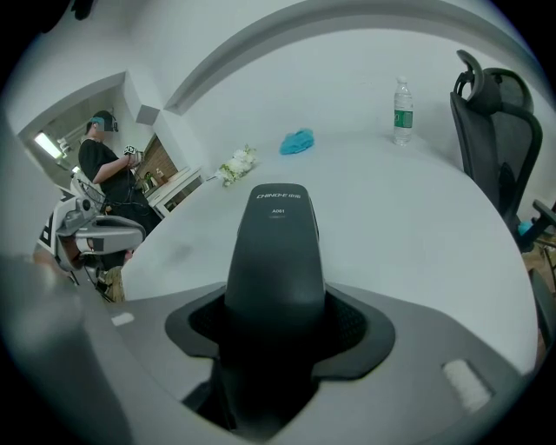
Q1. Check which of pixel column 222, row 209 and pixel column 188, row 172 is farther from the camera.
A1. Pixel column 188, row 172

Q2. how much further is pixel column 332, row 124 than pixel column 178, row 237 from the cam
Roughly is fine.
A2. 35 cm

Q3. Between pixel column 221, row 265 and pixel column 271, row 251, which is nearer the lens?
A3. Pixel column 271, row 251

Q4. Quick one: depth of pixel column 228, row 157? Roughly is fine.
A4. 114 cm

Q5. Roughly how far is pixel column 228, row 157 from pixel column 221, row 265 in the actual scene? Roughly is fine.
A5. 122 cm

Q6. What's the 3D distance pixel column 332, row 124 to pixel column 178, row 237? Roughly is fine.
A6. 92 cm

